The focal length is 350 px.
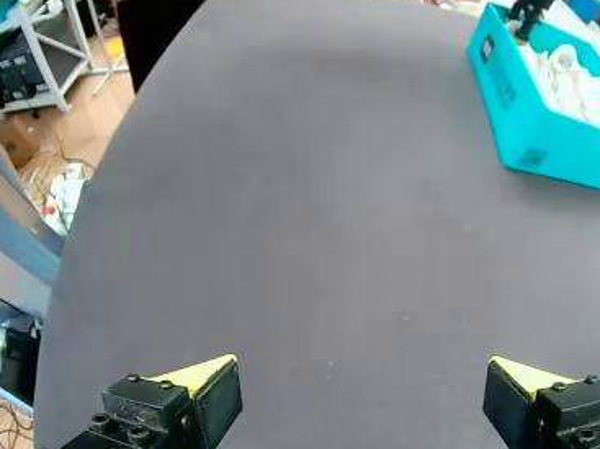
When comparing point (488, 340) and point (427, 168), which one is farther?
point (427, 168)

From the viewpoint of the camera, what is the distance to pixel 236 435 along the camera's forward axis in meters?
0.309

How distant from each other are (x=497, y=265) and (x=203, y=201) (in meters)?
0.399

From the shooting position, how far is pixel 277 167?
1.544 feet

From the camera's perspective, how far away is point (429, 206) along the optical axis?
439 millimetres

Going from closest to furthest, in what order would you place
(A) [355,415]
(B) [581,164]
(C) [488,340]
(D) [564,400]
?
1. (D) [564,400]
2. (A) [355,415]
3. (C) [488,340]
4. (B) [581,164]

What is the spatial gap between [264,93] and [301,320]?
0.373 metres

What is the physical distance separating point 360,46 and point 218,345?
596mm

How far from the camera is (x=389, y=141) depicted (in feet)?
1.629

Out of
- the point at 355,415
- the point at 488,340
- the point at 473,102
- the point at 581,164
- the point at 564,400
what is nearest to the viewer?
the point at 564,400

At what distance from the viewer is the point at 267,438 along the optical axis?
30.8 cm

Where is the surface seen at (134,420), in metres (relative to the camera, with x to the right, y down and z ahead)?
(-0.043, 0.047, 0.068)

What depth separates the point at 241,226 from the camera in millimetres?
426

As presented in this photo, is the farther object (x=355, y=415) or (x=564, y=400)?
(x=355, y=415)

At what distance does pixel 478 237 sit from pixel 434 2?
2552 millimetres

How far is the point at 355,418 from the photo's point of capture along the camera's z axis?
12.44 inches

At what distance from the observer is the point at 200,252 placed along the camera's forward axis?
41.0 cm

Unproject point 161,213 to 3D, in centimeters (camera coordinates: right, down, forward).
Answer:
(-18.8, -1.6, 43.6)

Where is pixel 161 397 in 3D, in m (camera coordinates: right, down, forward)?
(-0.036, 0.042, 0.073)

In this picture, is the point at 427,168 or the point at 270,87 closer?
the point at 427,168

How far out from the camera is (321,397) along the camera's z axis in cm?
32.8

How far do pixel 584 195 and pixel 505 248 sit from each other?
0.799ft

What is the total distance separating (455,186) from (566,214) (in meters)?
0.210
